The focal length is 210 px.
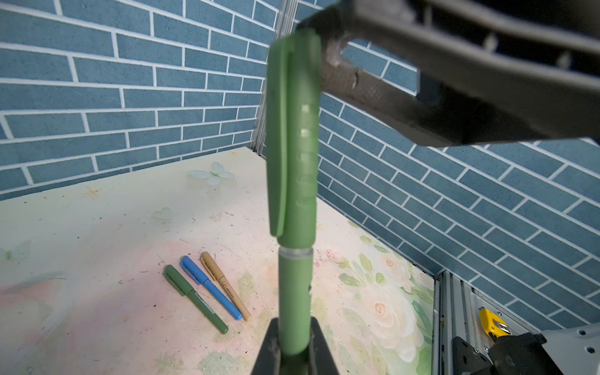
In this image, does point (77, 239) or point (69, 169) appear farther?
point (69, 169)

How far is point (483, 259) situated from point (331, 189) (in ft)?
1.417

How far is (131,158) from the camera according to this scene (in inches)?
18.33

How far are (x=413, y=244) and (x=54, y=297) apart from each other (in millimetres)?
746

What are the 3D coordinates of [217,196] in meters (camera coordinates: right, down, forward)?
(-0.182, -0.011, 0.502)

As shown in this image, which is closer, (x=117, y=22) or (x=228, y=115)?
(x=117, y=22)

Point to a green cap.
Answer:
(292, 136)

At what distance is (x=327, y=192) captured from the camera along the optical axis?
0.711 meters

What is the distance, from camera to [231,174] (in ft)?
1.926

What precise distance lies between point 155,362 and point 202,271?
122 mm

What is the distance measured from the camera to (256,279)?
38.0 cm

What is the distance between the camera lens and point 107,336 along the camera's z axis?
0.258 m

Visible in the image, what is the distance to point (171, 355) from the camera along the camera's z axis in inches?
10.43

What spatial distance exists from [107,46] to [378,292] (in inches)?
25.75

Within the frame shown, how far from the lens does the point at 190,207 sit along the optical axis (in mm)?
451

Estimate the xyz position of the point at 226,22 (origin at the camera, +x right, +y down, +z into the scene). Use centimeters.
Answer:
(-15.0, -37.5, 47.2)

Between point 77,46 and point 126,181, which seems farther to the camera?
point 126,181

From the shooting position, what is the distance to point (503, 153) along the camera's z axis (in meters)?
0.452
